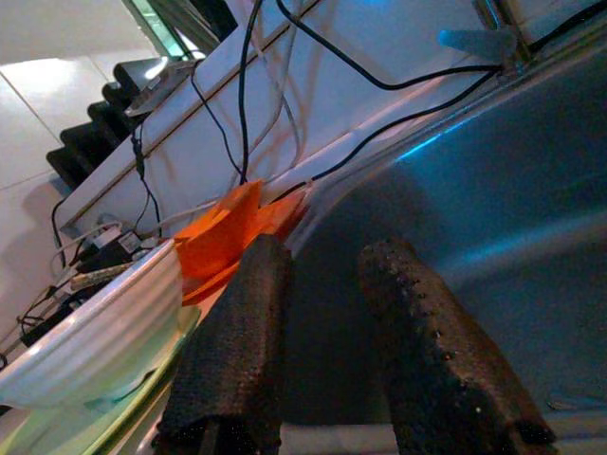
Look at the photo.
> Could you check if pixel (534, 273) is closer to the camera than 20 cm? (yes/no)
no
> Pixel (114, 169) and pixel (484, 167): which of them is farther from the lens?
pixel (114, 169)
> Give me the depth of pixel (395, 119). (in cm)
51.3
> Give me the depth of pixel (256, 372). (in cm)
6.1
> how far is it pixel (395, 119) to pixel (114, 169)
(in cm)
54.2
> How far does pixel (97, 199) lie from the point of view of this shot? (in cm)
82.3
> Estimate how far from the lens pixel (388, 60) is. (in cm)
48.4
